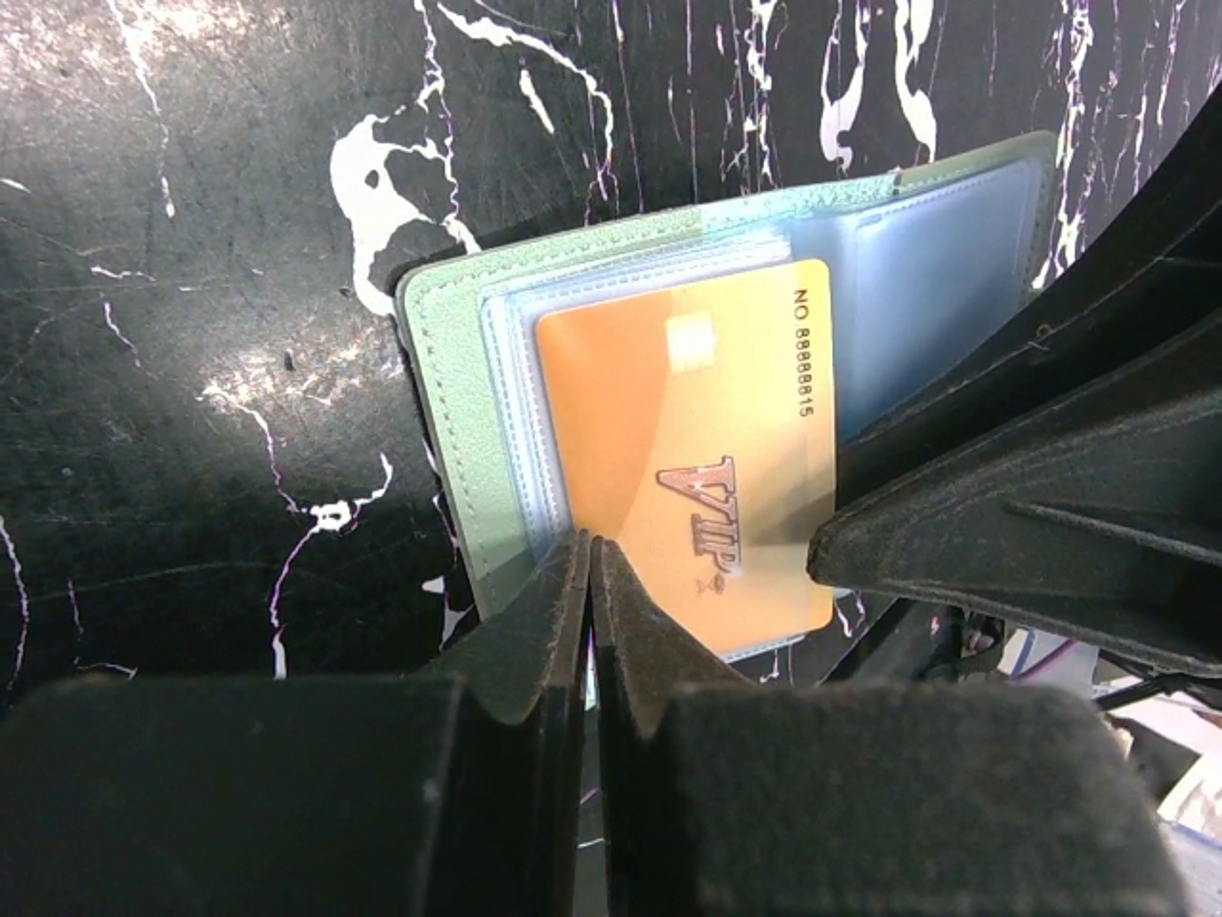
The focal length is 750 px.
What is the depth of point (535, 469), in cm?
13.8
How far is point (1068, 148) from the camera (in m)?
0.310
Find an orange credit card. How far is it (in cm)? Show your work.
Location: (690, 392)
Opposite edges: (567, 497), (833, 442)
Size in pixels = √((833 − 567)² + (497 − 442)²) = 272 px
True size ≈ 5.4 cm
Depth = focal length × true size ÷ size in pixels = 750 × 5.4 ÷ 272 = 14.9 cm
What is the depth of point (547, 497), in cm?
14.1
